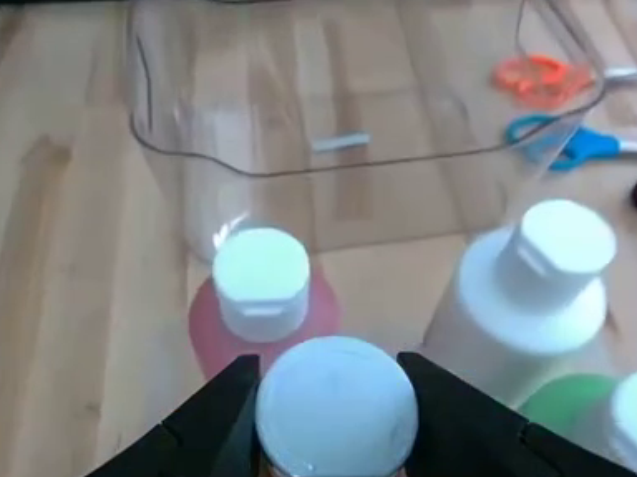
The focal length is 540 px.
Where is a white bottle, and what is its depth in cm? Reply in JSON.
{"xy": [520, 313], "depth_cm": 17.1}
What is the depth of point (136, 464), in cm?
6.4
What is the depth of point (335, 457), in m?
0.087
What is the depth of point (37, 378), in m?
0.311
